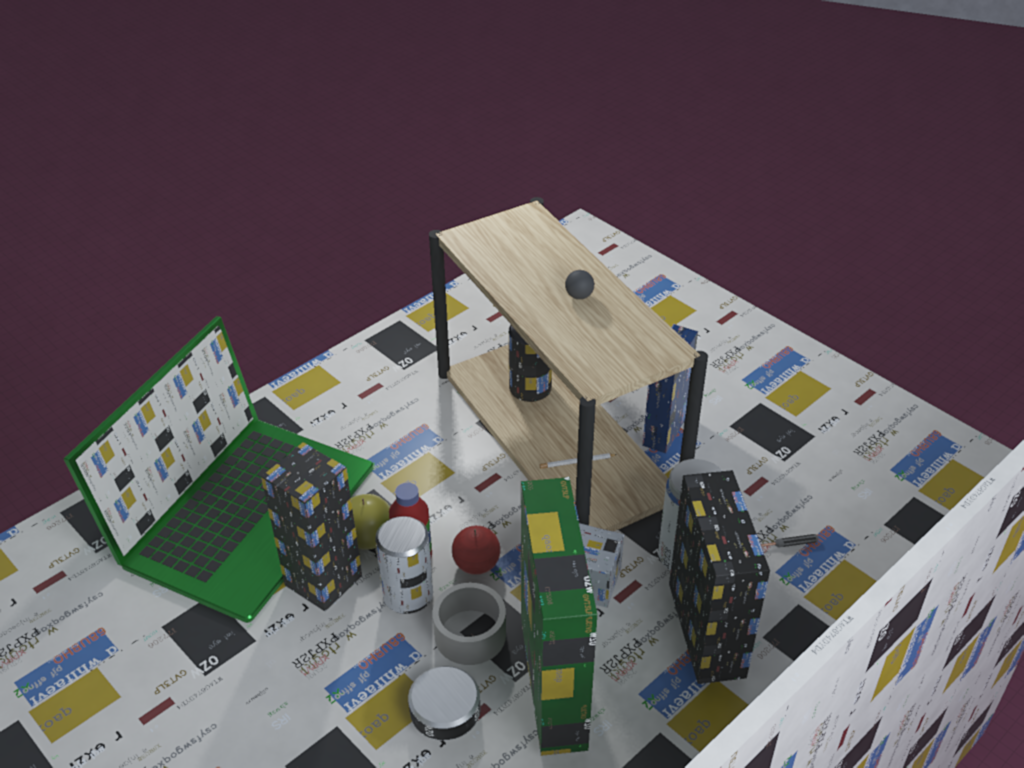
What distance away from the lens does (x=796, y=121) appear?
3691mm

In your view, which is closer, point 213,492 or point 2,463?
point 213,492

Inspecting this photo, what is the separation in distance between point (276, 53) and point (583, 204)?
4.541ft

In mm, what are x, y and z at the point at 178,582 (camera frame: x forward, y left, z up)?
(1555, 439, -261)

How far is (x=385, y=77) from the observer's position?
3926 millimetres

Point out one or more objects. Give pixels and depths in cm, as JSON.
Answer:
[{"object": "ball", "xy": [579, 284], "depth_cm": 154.9}]

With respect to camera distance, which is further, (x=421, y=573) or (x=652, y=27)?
(x=652, y=27)

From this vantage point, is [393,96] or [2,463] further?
[393,96]

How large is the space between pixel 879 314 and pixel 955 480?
1.35 m

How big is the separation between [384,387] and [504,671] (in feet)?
1.83

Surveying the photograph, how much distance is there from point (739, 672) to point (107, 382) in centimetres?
188.0

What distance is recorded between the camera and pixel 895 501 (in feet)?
5.47

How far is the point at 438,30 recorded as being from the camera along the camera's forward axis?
418.2 cm

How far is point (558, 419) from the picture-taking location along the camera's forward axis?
177.6cm

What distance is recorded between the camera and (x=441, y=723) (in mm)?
1370

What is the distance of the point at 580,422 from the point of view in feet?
4.74

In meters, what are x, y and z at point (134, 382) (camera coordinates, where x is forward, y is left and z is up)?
(2.808, 0.897, 0.004)

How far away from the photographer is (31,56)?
159.79 inches
